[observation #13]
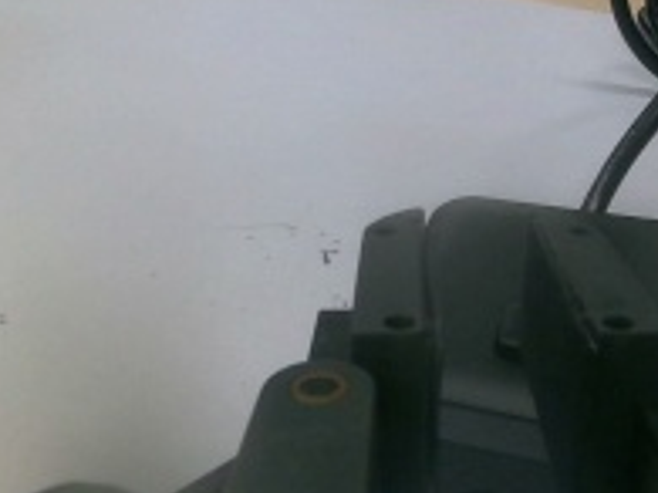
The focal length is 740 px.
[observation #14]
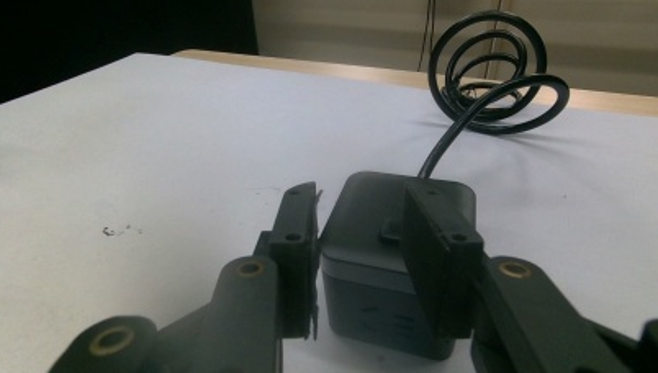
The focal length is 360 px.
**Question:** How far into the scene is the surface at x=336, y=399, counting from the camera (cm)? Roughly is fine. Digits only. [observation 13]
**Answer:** 7

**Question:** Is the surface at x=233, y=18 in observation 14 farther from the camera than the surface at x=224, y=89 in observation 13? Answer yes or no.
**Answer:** Yes

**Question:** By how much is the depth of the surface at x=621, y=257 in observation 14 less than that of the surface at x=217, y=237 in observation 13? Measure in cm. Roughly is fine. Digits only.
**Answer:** 7

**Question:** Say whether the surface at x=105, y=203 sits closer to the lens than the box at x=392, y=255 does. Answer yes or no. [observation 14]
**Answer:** No

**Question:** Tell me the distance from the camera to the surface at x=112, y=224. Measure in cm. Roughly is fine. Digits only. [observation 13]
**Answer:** 28

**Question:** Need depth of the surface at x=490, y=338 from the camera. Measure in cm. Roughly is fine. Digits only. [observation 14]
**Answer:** 7

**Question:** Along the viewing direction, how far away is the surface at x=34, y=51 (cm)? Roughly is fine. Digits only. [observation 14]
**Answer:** 75

